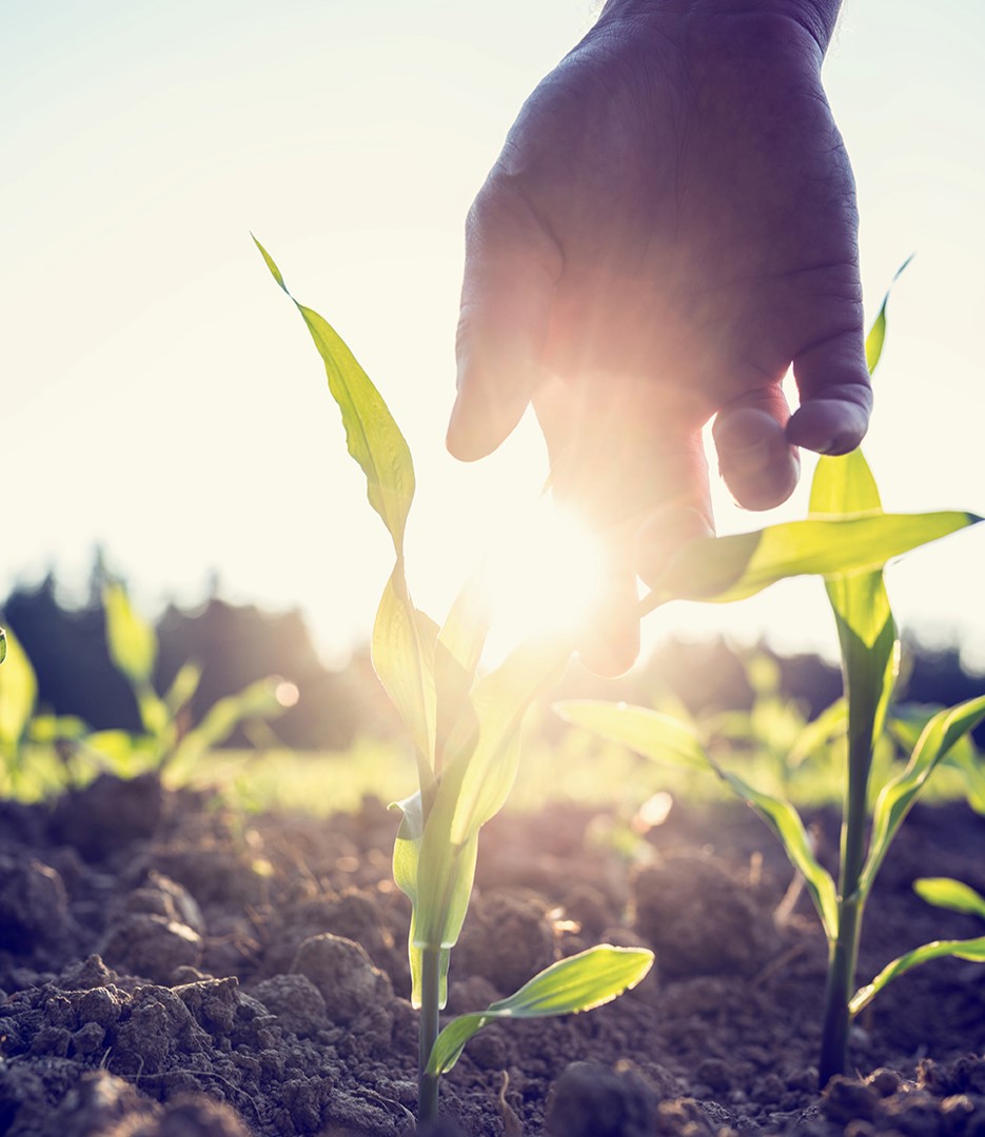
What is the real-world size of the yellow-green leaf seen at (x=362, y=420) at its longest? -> 8.0 cm
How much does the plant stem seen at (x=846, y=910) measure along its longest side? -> 10.1 cm
